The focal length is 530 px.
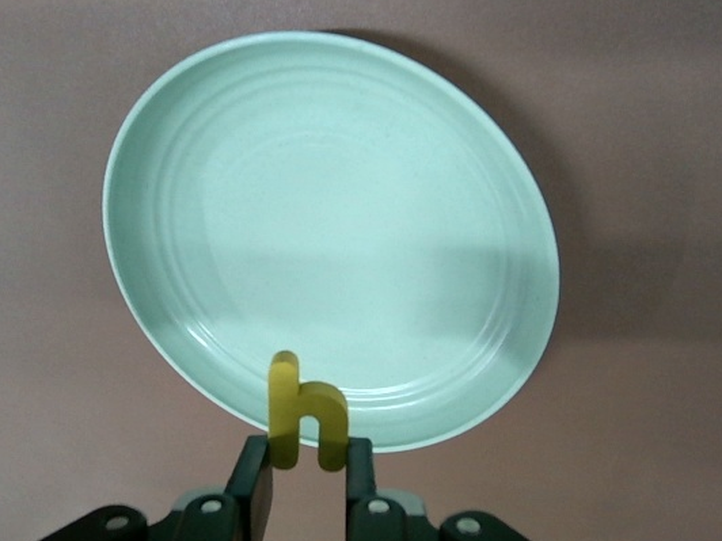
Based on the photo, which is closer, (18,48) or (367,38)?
(367,38)

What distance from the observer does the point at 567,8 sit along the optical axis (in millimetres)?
179

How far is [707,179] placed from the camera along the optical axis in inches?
7.68

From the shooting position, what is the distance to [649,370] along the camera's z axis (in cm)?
23.8

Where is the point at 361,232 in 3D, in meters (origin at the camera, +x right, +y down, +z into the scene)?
(0.000, -0.017, 0.234)

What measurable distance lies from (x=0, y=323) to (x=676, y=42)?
0.389m

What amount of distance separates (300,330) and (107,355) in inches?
5.51

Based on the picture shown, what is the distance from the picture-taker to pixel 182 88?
0.670ft

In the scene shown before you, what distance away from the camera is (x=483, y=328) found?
239 mm

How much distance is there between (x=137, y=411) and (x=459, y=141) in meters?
0.275

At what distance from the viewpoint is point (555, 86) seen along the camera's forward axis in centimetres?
19.1

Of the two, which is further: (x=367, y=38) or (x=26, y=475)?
(x=26, y=475)

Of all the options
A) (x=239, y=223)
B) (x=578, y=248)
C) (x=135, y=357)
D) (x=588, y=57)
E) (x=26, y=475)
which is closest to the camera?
(x=588, y=57)

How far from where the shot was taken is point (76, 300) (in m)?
0.305

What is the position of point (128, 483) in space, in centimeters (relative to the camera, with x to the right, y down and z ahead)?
(-17.9, 16.4, 39.1)

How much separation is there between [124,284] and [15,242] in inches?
3.79

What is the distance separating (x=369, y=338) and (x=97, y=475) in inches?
11.00

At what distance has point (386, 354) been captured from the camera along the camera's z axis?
0.866ft

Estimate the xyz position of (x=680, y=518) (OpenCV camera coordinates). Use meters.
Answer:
(0.168, 0.131, 0.277)

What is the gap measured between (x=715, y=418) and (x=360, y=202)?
0.621 feet

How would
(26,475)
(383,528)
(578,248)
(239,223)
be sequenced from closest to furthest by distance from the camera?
(383,528) < (578,248) < (239,223) < (26,475)

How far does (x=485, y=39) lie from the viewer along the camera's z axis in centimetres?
19.0
